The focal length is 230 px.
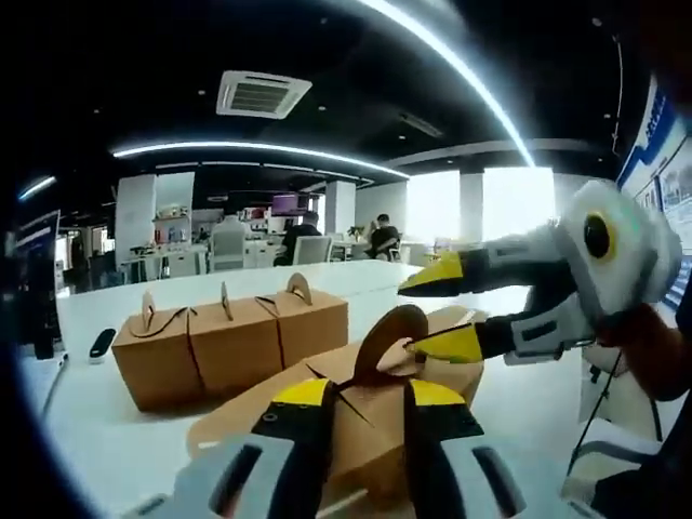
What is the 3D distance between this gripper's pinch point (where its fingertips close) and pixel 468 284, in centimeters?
9.0

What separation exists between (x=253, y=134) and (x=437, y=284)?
12.827ft

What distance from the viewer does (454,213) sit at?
4.540 meters

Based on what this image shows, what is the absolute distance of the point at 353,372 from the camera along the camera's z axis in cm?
12.7

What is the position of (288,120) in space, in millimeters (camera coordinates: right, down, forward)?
(-1078, -2253, 2574)

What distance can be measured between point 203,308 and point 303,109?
3.166 metres

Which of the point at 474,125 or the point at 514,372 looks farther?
the point at 474,125

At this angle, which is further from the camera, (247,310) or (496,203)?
(496,203)

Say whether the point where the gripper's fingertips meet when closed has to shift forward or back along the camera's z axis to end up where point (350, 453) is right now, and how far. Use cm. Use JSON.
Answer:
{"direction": "back", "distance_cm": 5.0}

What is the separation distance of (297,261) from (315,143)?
2608mm

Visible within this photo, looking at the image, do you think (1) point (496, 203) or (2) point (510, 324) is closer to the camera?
(2) point (510, 324)

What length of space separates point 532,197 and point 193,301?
4.866 metres

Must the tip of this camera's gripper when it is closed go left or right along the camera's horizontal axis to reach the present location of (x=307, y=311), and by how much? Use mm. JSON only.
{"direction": "left", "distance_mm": 61}

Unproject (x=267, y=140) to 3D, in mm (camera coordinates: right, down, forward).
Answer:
(-1610, -2316, 3085)

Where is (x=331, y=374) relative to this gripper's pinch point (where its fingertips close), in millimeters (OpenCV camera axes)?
(-16, 7, 2)

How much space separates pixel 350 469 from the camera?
6.6cm

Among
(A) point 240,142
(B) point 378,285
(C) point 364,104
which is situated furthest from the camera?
(A) point 240,142

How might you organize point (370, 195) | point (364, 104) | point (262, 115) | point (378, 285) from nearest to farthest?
point (378, 285), point (262, 115), point (364, 104), point (370, 195)

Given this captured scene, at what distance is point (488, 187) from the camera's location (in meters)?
3.909

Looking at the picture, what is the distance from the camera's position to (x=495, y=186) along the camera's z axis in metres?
3.788

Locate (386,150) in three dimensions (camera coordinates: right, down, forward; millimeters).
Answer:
(453, -2487, 3970)

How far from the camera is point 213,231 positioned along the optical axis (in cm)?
220.6

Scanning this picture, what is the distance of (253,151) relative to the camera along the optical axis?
3.528 m

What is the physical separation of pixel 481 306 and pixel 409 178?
5.324 metres

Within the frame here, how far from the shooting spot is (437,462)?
0.157 feet

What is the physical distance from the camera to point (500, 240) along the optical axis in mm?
142

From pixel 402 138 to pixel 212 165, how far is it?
152.86 inches
